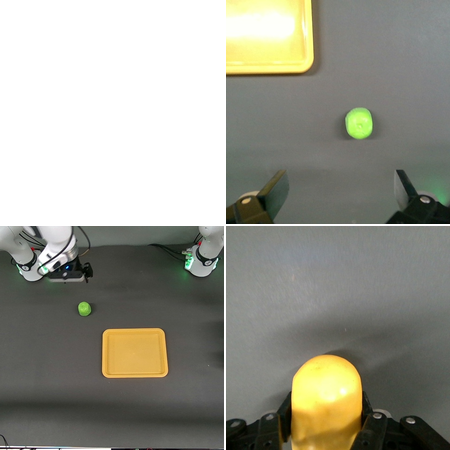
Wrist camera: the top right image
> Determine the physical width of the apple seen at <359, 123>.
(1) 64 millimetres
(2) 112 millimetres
(1) 64 millimetres
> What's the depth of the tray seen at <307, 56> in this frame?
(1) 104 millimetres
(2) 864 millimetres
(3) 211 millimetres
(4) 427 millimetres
(4) 427 millimetres
